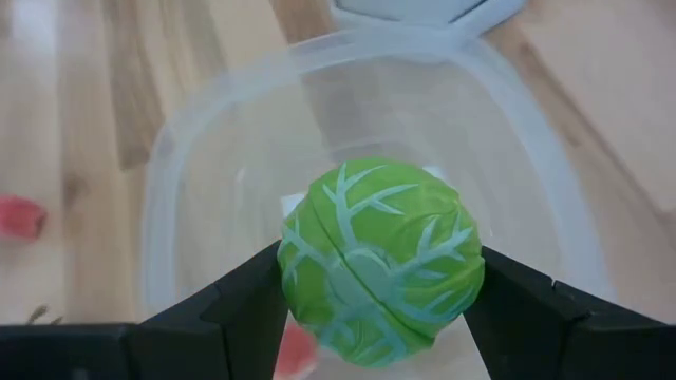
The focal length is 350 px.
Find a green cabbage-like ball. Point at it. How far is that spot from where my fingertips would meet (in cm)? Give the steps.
Where the fingertips would meet: at (372, 250), depth ≈ 10.9 cm
Green cabbage-like ball: at (378, 257), depth ≈ 7.5 cm
Ahead = object depth − fingertip depth = 7.5 − 10.9 = -3.4 cm
Right of the fingertips ≈ -0.2 cm
Down from the fingertips ≈ -0.4 cm
Total distance = √(ahead² + right² + down²) = √((-3.4)² + (-0.2)² + (-0.4)²) = 3.4 cm
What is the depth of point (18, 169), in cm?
24.1
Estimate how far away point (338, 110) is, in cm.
20.4
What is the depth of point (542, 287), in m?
0.071
